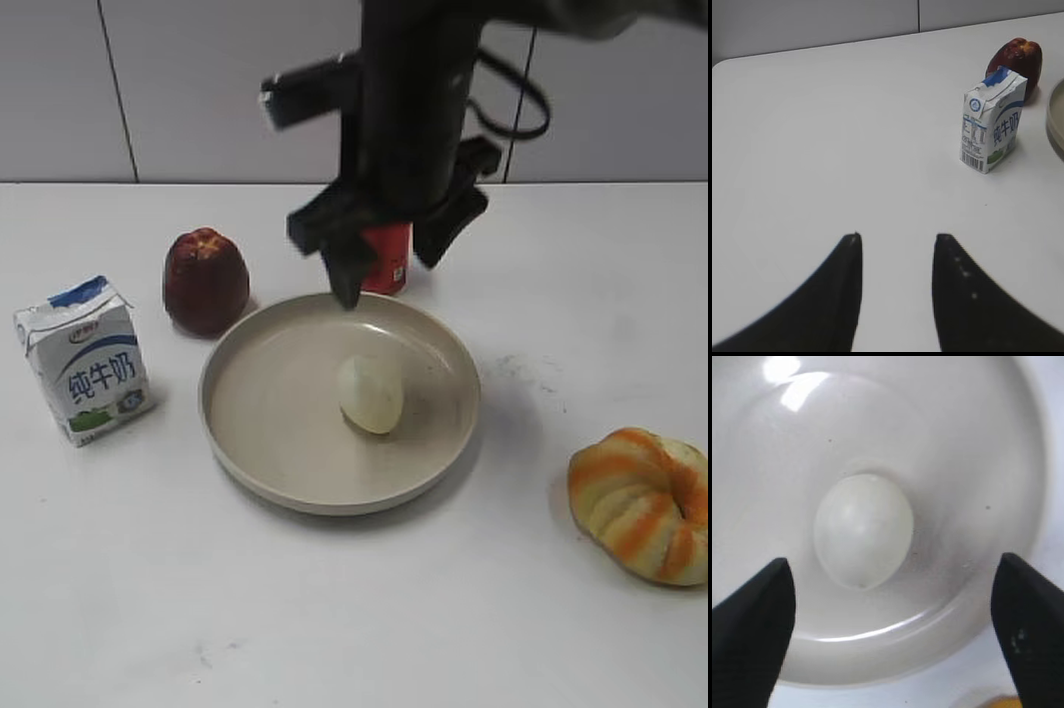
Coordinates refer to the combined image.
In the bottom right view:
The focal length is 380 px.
How should I move, left or right, to get my gripper in line with the egg seen at (864, 530)? -> Left.
Along the approach axis only, how far from the fingertips to the egg seen at (864, 530) (meters)? -> 0.098 m.
